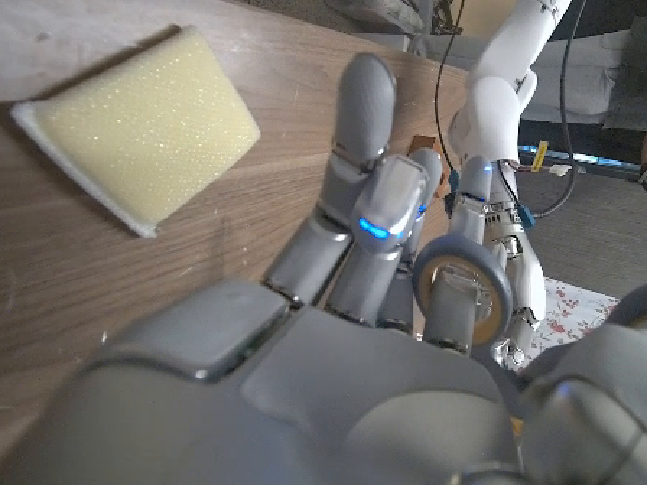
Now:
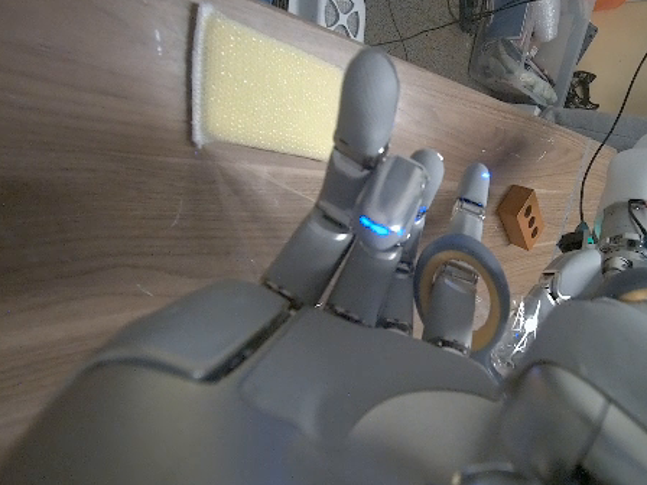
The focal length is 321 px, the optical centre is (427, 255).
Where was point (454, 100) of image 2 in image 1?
[342, 54]
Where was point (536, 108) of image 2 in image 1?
[405, 38]
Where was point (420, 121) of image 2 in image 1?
[311, 87]
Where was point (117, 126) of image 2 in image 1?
out of view
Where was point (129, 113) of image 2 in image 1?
out of view
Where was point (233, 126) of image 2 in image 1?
[65, 147]
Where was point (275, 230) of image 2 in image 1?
[169, 262]
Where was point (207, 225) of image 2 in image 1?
[68, 288]
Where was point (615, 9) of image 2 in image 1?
out of view
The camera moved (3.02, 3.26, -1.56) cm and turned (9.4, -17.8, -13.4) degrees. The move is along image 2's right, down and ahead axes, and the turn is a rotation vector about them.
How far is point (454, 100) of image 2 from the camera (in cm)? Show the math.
In image 1: (342, 54)
Lens distortion: small, but non-square pixels can throw off triangulation
Depth ≈ 38.5 cm
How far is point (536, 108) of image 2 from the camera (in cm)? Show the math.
In image 1: (405, 38)
Lens distortion: small, but non-square pixels can throw off triangulation
Depth ≈ 148.6 cm
